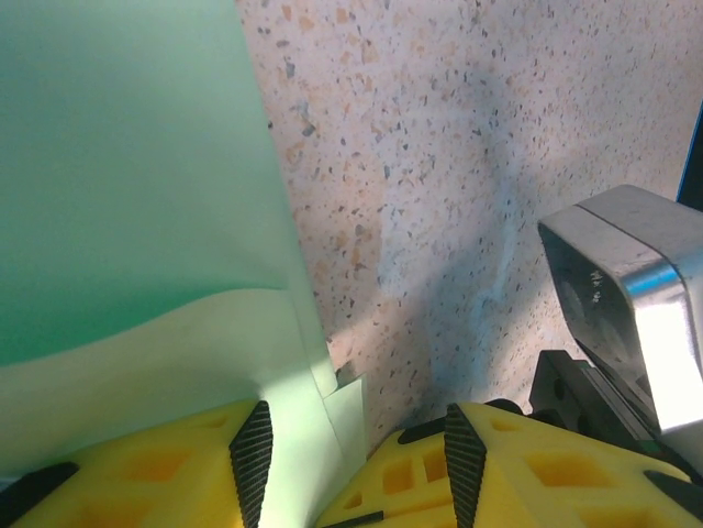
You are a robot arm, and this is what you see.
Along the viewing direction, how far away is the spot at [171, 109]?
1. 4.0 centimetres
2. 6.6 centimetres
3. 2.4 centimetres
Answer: 2.
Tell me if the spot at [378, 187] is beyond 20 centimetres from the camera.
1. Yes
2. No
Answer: 2.
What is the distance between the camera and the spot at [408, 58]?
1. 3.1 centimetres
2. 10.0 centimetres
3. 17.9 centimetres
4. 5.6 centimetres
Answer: 2.
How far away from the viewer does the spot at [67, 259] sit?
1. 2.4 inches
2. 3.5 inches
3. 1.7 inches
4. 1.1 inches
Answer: 1.
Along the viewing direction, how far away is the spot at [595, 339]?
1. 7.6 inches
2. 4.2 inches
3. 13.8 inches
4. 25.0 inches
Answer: 2.
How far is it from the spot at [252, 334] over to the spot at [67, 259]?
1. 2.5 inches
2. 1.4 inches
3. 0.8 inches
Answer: 2.
